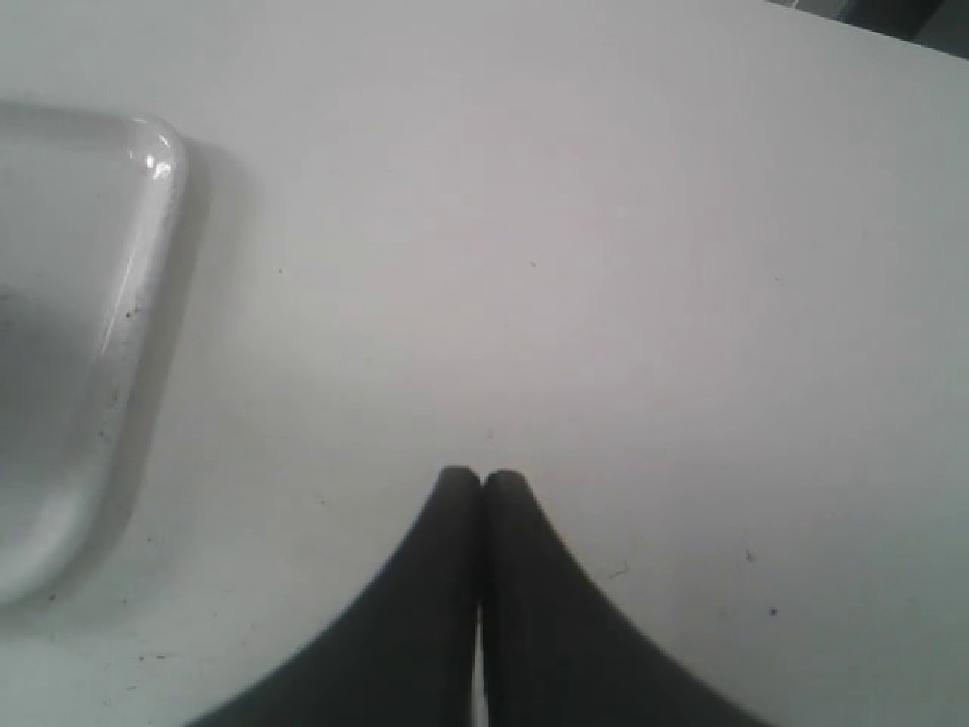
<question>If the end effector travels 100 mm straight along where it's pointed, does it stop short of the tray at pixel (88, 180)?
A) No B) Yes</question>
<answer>B)</answer>
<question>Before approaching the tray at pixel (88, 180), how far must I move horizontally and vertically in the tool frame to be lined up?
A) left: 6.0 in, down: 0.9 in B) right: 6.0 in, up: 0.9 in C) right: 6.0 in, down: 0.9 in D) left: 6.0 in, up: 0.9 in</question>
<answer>D)</answer>
